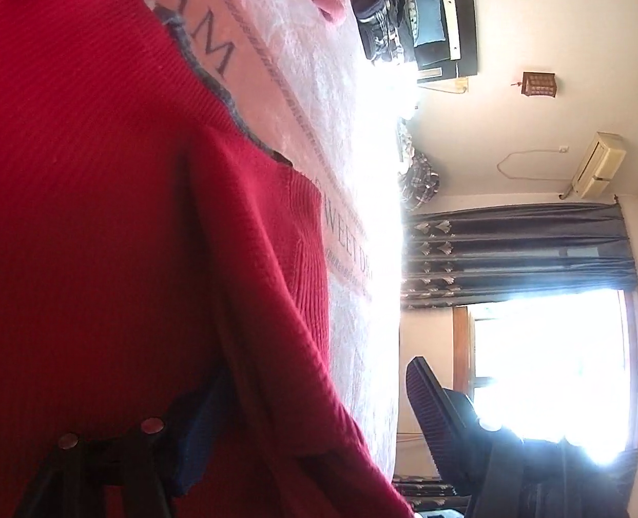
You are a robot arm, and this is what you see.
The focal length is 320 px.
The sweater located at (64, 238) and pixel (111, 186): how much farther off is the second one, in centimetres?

2.1 centimeters.

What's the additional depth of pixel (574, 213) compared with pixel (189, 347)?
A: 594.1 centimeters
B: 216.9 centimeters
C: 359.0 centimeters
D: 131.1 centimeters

B

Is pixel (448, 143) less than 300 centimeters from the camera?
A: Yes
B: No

A

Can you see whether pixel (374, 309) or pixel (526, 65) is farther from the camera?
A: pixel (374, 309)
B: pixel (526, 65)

B

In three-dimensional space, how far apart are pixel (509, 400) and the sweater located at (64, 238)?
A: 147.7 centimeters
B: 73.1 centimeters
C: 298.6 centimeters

C

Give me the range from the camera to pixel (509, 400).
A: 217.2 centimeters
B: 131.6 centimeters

A

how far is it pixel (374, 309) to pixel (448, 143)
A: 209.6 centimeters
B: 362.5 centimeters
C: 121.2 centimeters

A

